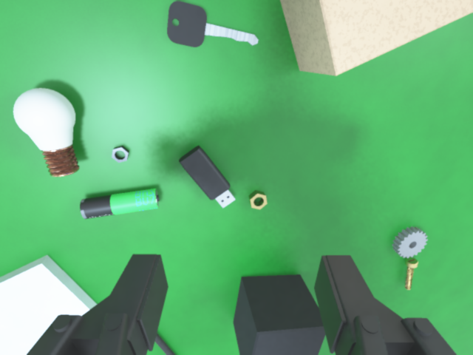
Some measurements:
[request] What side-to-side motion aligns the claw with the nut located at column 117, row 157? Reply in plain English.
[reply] For the nut located at column 117, row 157: 3.3 inches to the left.
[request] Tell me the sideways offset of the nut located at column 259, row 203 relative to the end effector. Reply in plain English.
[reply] 0.6 inches to the right to line up with the nut located at column 259, row 203.
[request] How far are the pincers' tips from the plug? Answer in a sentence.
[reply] I estimate 3.9 inches.
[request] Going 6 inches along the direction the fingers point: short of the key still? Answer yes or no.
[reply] No.
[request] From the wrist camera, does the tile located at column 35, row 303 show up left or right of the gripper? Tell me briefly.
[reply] Left for the tile located at column 35, row 303.
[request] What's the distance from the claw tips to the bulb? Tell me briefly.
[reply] 5.0 inches from the fingertips.
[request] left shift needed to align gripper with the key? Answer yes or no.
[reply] Yes.
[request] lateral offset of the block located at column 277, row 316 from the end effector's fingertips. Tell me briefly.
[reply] Should be 1.2 inches to the right.
